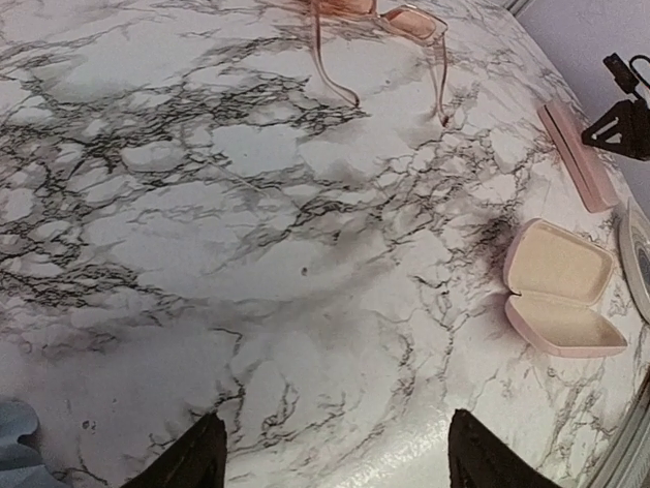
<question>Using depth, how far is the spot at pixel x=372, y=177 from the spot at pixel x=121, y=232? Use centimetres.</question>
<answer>Estimated: 16.6 centimetres.</answer>
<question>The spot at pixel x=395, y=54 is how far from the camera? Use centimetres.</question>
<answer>I'd estimate 31.6 centimetres.</answer>
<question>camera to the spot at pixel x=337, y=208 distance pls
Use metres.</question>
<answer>Approximately 0.221 metres.</answer>
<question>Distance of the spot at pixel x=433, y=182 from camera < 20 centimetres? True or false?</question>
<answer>False.</answer>
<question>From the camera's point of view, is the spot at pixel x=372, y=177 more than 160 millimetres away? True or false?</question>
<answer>True.</answer>
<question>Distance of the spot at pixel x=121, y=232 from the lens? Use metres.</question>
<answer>Roughly 0.168 metres from the viewpoint.</answer>
